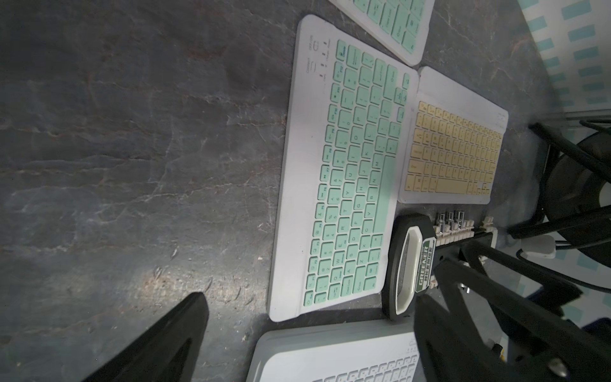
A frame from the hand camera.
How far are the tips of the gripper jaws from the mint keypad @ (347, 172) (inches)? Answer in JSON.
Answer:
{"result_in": 5.6}
